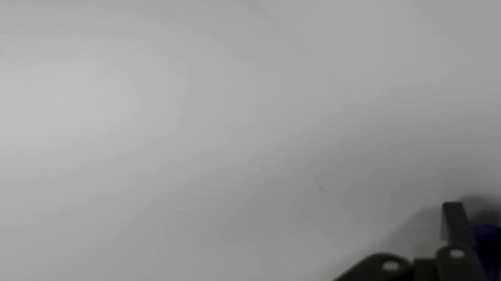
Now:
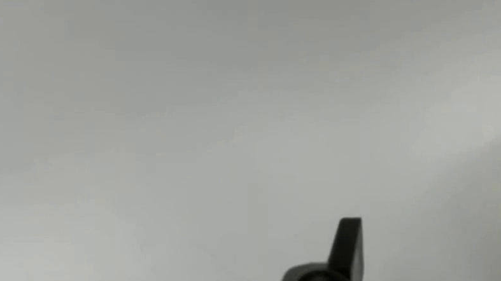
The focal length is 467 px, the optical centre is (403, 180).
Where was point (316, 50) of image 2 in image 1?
out of view
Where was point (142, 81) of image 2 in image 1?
out of view
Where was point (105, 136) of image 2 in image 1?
out of view
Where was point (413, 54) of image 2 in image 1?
out of view
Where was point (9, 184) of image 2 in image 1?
out of view
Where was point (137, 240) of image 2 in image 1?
out of view
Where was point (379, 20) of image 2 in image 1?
out of view
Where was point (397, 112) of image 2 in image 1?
out of view
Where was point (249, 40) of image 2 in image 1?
out of view
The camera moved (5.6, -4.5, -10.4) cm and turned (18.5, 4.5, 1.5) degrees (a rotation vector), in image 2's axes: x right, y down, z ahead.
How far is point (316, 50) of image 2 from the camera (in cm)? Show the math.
In image 1: out of view, so can't triangulate
Depth ≈ 29.5 cm
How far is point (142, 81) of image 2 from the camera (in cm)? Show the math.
In image 1: out of view, so can't triangulate
Depth ≈ 28.5 cm
